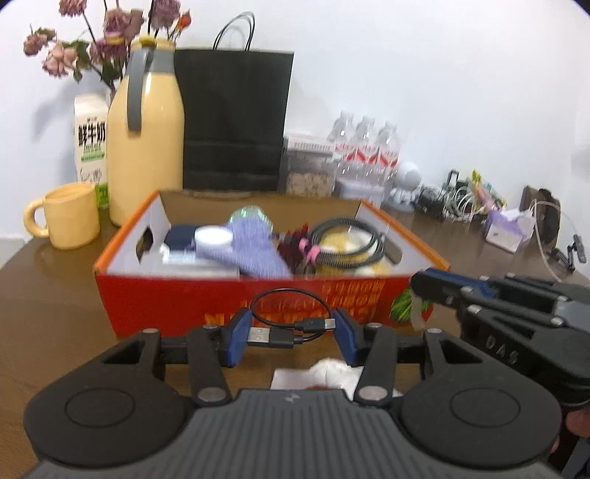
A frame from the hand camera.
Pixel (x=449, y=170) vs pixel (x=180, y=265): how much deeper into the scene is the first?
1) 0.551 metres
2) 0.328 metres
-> 1)
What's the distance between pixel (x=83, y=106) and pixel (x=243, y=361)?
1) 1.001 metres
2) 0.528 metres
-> 2)
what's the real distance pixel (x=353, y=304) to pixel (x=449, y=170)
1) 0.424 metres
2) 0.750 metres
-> 2)
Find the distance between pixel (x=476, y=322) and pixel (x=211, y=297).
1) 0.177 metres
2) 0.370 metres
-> 1)
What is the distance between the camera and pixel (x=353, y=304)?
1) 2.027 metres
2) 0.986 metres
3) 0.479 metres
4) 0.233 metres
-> 4)
